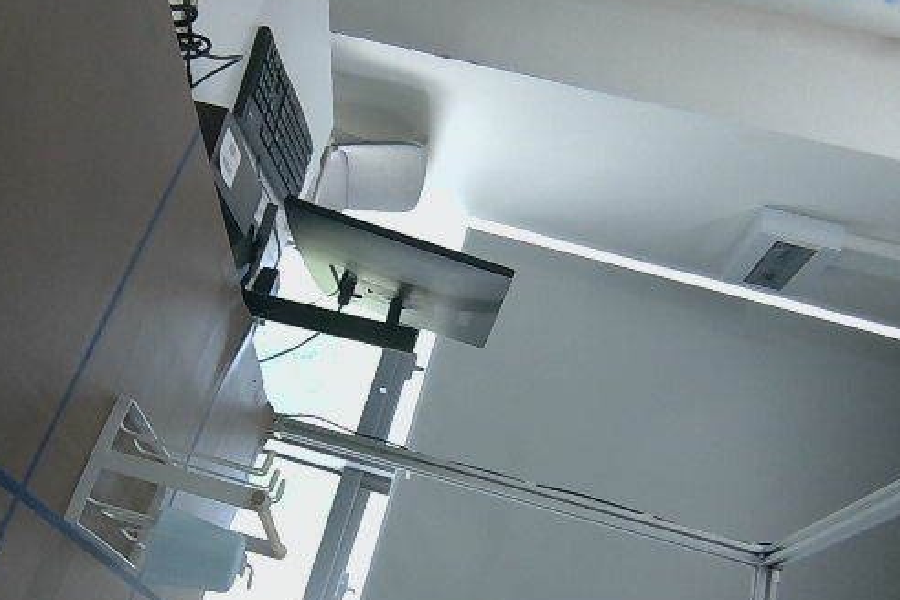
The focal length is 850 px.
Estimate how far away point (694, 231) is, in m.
2.70
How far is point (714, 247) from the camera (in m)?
2.75
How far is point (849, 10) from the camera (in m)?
2.25
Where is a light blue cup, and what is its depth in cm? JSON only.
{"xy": [194, 553], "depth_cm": 78.8}
